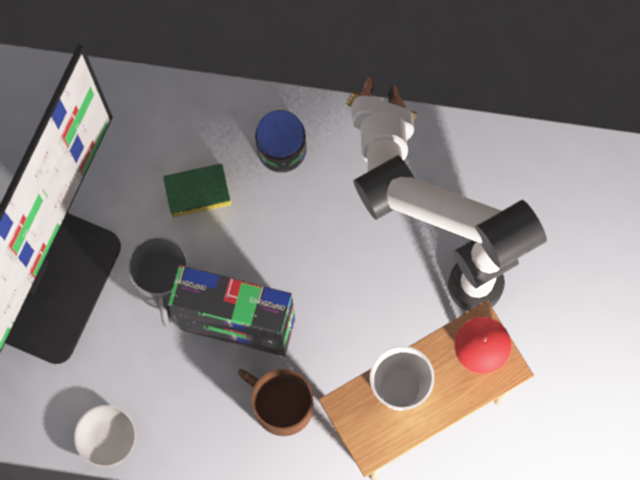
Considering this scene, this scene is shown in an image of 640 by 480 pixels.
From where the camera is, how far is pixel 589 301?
2.67 m

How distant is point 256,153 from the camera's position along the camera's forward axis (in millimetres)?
2724

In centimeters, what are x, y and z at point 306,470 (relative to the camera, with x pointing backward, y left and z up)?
(-261.1, 2.0, -34.1)

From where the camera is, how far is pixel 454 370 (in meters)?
2.41

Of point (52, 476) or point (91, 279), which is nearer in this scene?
point (91, 279)

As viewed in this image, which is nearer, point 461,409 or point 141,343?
point 461,409

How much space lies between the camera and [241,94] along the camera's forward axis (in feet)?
9.01

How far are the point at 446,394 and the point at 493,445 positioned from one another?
0.817ft

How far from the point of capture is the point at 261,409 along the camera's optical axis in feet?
8.62

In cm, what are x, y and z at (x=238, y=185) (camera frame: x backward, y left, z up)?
(-271.2, 12.5, 8.4)

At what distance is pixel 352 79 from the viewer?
362.7 centimetres

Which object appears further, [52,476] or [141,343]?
[52,476]

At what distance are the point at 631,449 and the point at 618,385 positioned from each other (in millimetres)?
97

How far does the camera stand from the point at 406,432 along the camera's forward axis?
2.39 m

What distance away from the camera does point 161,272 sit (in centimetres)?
267.8

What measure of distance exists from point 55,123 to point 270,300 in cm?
38.6

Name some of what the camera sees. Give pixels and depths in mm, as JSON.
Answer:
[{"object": "monitor", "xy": [42, 231], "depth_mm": 2525}]

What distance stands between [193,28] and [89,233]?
1.06m
